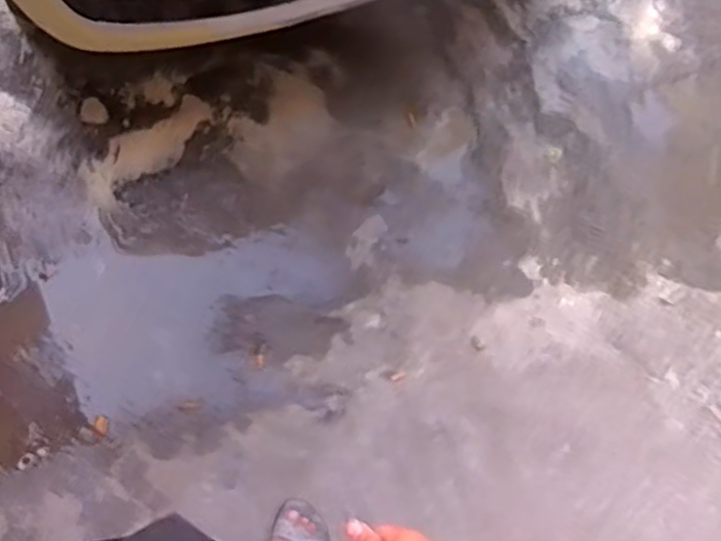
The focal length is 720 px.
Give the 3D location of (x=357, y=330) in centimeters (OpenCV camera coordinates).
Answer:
(-1.7, 13.2, 163.7)

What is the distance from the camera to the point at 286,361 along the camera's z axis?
157.9cm

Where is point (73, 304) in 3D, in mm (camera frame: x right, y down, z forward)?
(-641, 79, 1525)

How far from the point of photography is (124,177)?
64.59 inches

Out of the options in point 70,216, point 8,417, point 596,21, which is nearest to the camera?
point 8,417

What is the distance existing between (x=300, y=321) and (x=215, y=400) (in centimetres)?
25.5

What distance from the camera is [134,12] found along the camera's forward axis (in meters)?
1.257

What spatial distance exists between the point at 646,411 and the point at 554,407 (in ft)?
0.609

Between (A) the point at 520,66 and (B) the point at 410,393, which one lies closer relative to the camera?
(B) the point at 410,393

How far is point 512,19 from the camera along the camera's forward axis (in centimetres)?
200.5

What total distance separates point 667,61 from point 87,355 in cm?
166.2

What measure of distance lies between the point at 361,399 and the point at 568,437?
0.418 meters

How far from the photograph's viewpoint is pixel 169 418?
1492 mm

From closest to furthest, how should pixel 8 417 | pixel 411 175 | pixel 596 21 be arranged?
pixel 8 417 < pixel 411 175 < pixel 596 21

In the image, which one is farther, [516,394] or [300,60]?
[300,60]

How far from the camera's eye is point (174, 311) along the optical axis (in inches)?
62.21

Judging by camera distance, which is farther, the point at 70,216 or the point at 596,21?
the point at 596,21

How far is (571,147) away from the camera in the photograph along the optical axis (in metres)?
1.909

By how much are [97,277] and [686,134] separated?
150.8 cm

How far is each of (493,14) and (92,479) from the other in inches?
60.43

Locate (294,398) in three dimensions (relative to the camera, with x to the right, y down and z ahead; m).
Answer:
(-0.149, 0.271, 1.554)

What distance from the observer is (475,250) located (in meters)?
1.770

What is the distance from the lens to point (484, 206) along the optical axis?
5.895 feet
